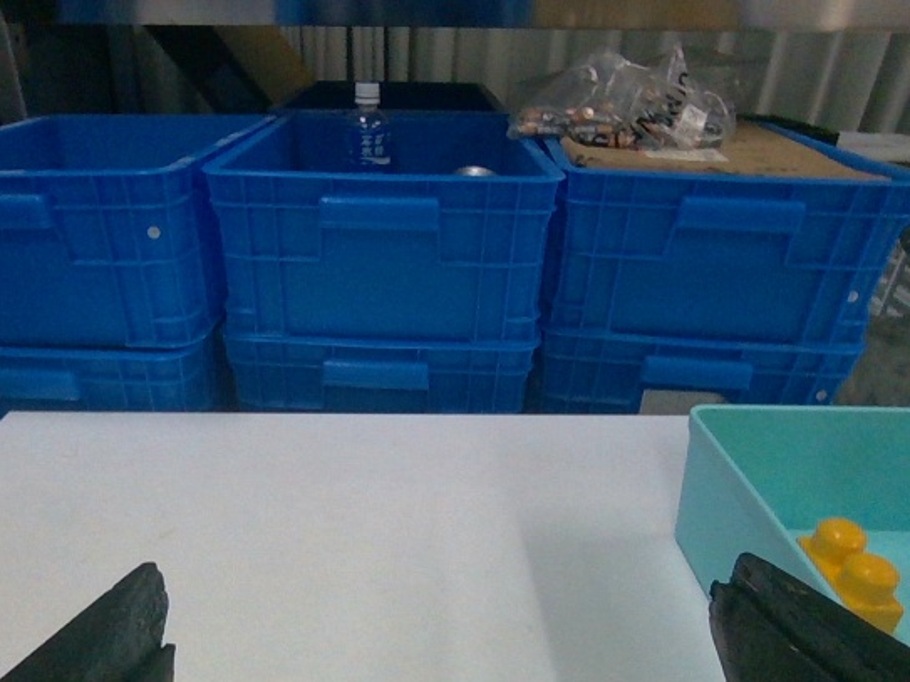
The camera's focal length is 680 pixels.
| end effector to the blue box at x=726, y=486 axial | 24.3 cm |
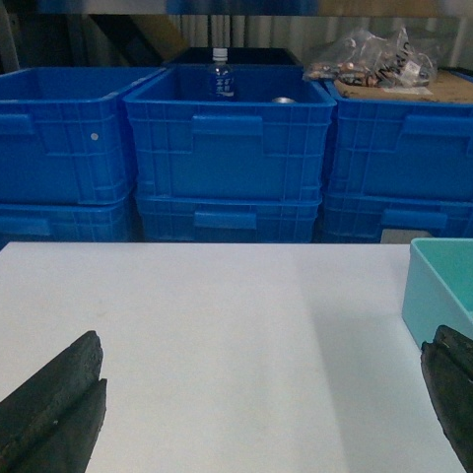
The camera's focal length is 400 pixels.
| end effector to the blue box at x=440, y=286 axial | 22.5 cm |
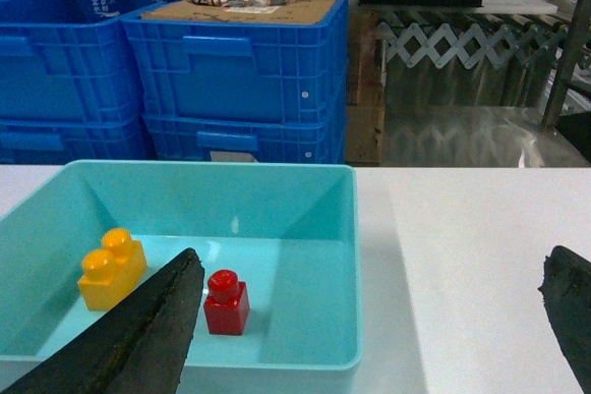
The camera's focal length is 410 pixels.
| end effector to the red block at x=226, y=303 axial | 16.5 cm |
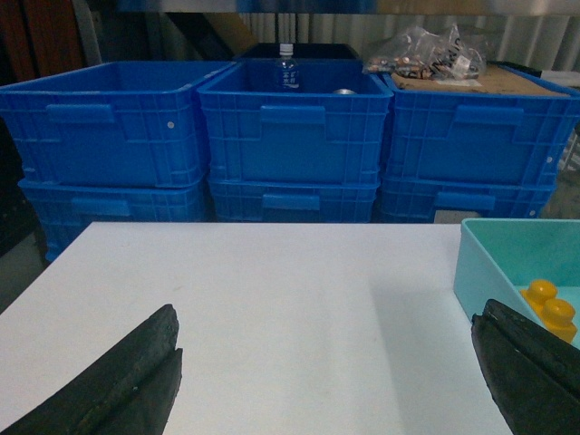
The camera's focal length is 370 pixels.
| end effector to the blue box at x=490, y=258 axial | 22.7 cm |
